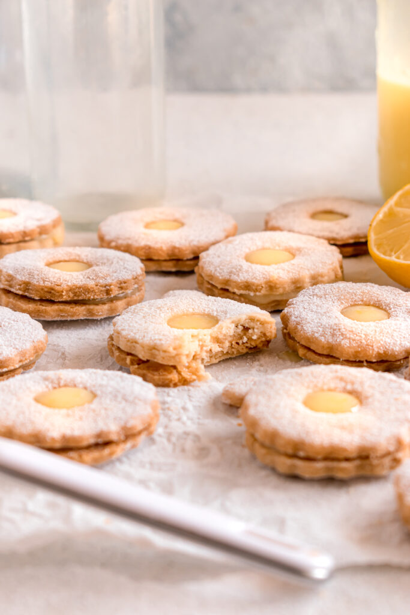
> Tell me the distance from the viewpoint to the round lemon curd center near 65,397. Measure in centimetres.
38.7 cm
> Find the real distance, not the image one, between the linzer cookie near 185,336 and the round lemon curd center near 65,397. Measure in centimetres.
5.6 cm
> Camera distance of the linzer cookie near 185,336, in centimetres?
42.4 cm
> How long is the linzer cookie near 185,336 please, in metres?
0.060 m
